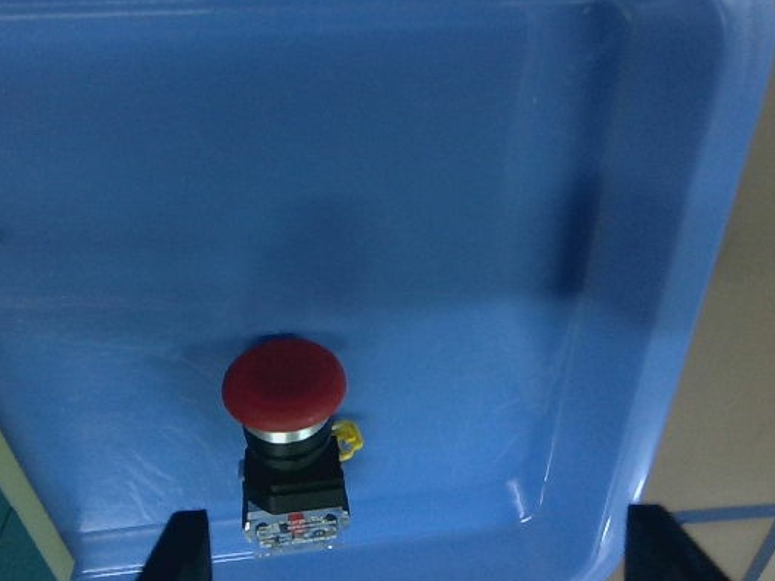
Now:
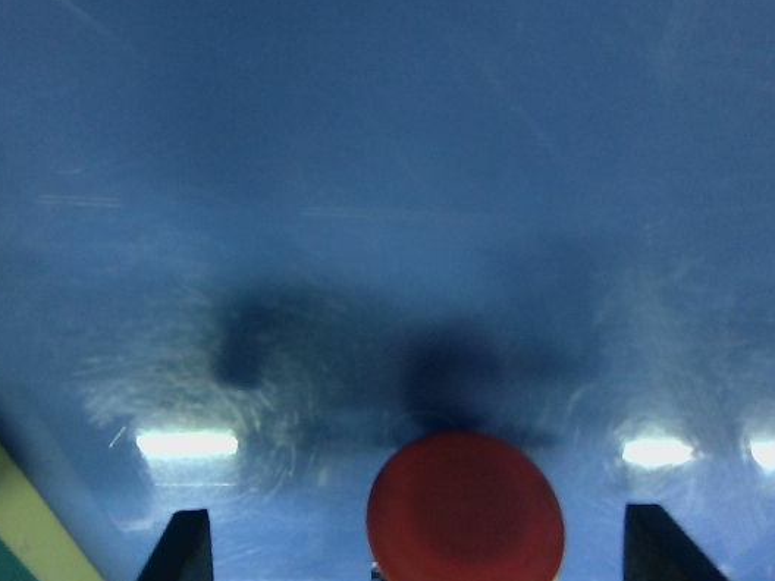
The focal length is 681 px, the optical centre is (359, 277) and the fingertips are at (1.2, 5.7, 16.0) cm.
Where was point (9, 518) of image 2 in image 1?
out of view
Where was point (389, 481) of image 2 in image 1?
[236, 367]
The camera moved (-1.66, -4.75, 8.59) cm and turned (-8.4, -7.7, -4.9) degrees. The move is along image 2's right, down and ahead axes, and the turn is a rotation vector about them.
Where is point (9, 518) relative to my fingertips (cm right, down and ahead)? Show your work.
Same point in image 1: out of view, so can't triangulate
Depth by eye ≈ 15.2 cm
Right of the camera = (x - centre x) * depth / focal length = (9 - 359) * 15.2 / 681 = -7.8 cm
Down from the camera = (y - centre y) * depth / focal length = (518 - 277) * 15.2 / 681 = 5.4 cm
From the fingertips = (right, down, depth) - fingertips = (-7.8, 5.4, 15.2) - (1.2, 5.7, 16.0) = (-9.0, -0.3, -0.8) cm
Between the fingers? no
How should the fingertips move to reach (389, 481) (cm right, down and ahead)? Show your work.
Same point in image 1: (236, 367)
Lens distortion: small
Without the rotation = (236, 367) rotated by (8.4, 7.7, 4.9) degrees = (327, 259)
Shift in y = 259 - 481 = -222 px
Pixels from centre = 259 - 277 = -18 px
Depth = (focal length * move down - pixels from centre * move ahead) / shift = (681 * (-4.75) - (-18) * 8.59) / (-222) = (-3234.75 - (-154.62)) / (-222) = -3080.13 / (-222) = 13.9 cm
Right of the camera = (x - centre x) * depth / focal length = (389 - 359) * 13.9 / 681 = 0.6 cm
Down from the camera = (y - centre y) * depth / focal length = (481 - 277) * 13.9 / 681 = 4.2 cm
From the fingertips = (right, down, depth) - fingertips = (0.6, 4.2, 13.9) - (1.2, 5.7, 16.0) = (-0.6, -1.5, -2.1) cm
Between the fingers? no
